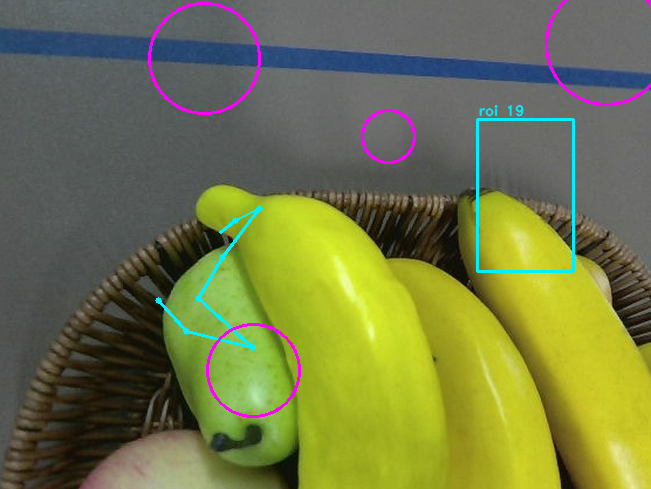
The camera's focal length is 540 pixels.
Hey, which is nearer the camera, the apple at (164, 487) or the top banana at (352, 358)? The top banana.
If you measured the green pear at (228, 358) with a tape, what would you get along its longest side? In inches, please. 2.6 in.
